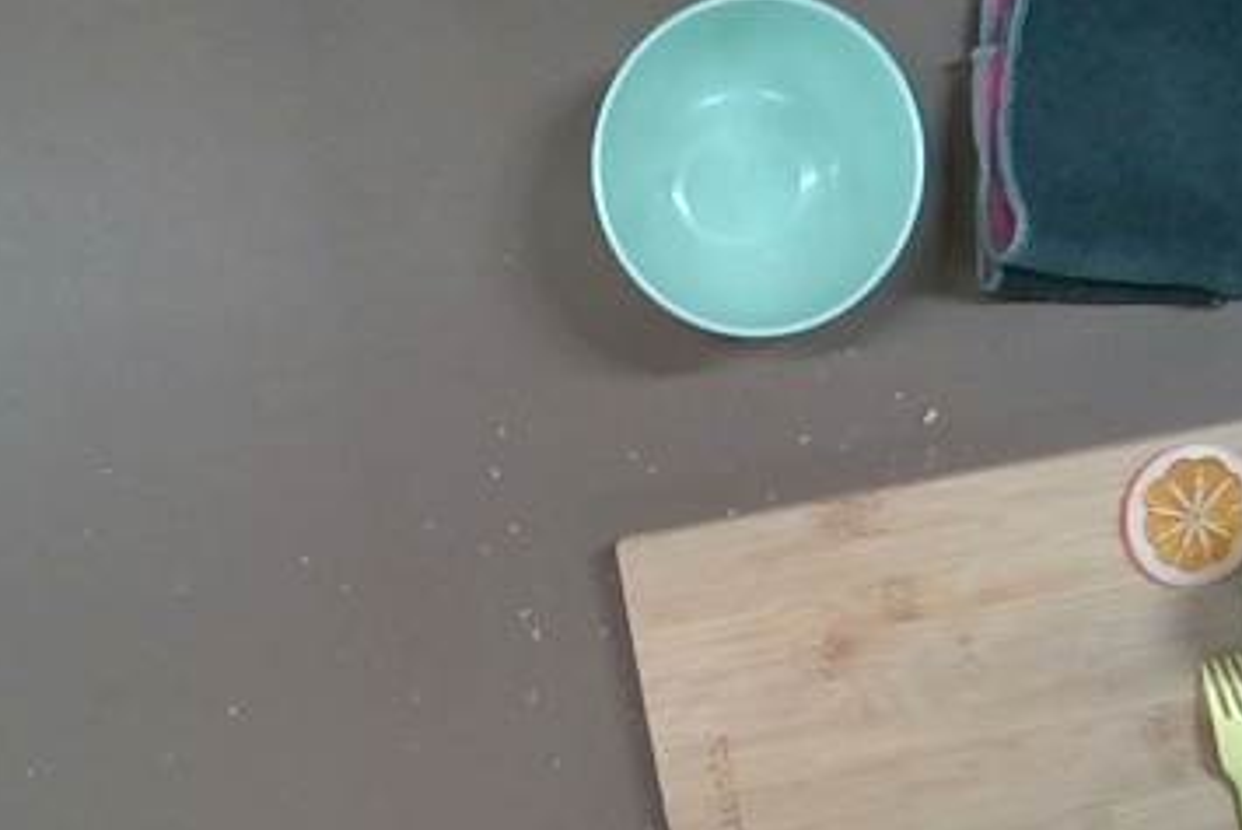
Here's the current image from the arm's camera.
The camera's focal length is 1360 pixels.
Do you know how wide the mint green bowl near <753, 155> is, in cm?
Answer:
11.8 cm
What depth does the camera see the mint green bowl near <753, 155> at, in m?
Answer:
0.518 m
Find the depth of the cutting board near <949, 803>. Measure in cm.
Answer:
56.6 cm
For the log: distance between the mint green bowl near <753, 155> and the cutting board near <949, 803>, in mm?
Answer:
273 mm
